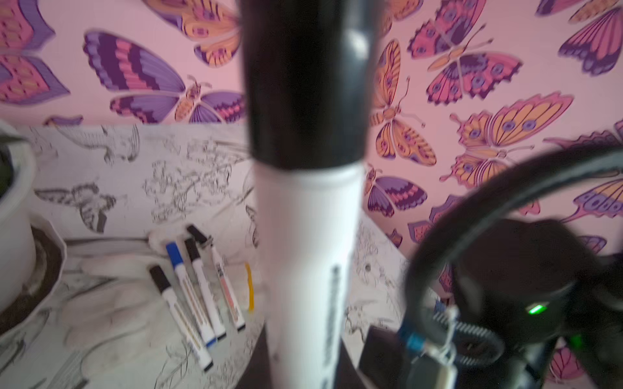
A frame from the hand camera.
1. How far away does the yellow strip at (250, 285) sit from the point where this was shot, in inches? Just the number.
13.5
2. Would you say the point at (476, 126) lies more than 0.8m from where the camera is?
no
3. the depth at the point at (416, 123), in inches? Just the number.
23.3
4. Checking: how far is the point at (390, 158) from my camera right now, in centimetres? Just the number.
65.4
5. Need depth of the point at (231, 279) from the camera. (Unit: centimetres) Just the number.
33.6
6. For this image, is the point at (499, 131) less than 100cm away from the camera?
yes
